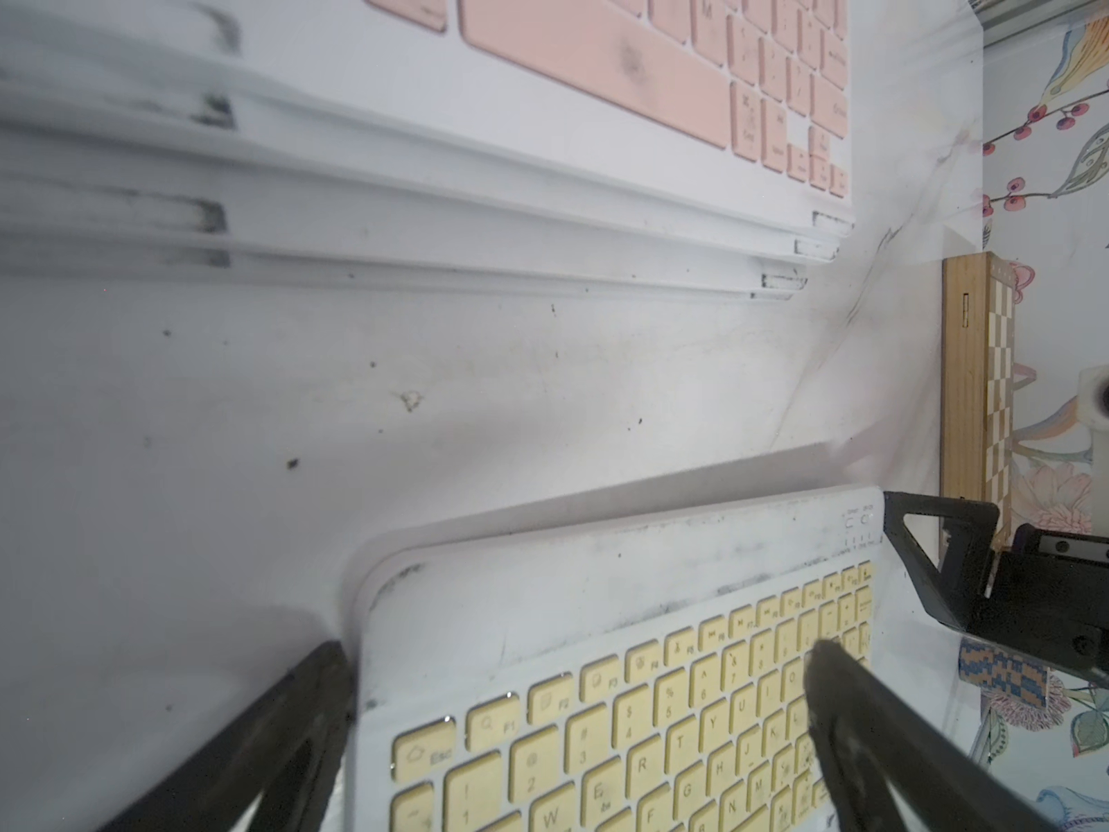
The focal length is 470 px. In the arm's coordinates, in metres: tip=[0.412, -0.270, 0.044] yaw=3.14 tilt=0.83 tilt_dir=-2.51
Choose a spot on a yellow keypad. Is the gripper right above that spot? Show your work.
Yellow keypad: at (662, 738)
Where the gripper would land: (522, 630)
Gap right in the image ≈ 0.049 m
Gap up in the image ≈ -0.045 m
Image right, in the arm's axes = (cos(yaw), sin(yaw)) = (cos(3.14), sin(3.14)) = (-1.000, 0.002)
Image up, in the arm's axes = (-sin(yaw), cos(yaw)) = (-0.002, -1.000)
Move = gap right × image right + gap up × image up = 0.049 × (-1.000, 0.002) + (-0.045) × (-0.002, -1.000) = (-0.049, 0.045) m
Goal = tip + move = (0.412, -0.270) + (-0.049, 0.045) = (0.363, -0.225) m
Length of the move = √((-0.049)² + 0.045²) = 0.067 m
Lined up (within 0.02 m)? 0.067 ≥ 0.02, so no
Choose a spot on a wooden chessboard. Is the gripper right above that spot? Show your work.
Wooden chessboard: at (976, 275)
Where the gripper would land: (522, 630)
Gap right in the image ≈ 0.425 m
Gap up in the image ≈ 0.142 m
Image right, in the arm's axes = (cos(yaw), sin(yaw)) = (cos(3.14), sin(3.14)) = (-1.000, 0.002)
Image up, in the arm's axes = (-sin(yaw), cos(yaw)) = (-0.002, -1.000)
Move = gap right × image right + gap up × image up = 0.425 × (-1.000, 0.002) + 0.142 × (-0.002, -1.000) = (-0.425, -0.141) m
Goal = tip + move = (0.412, -0.270) + (-0.425, -0.141) = (-0.013, -0.411) m
Length of the move = √((-0.425)² + (-0.141)²) = 0.448 m
Lined up (within 0.02 m)? 0.448 ≥ 0.02, so no
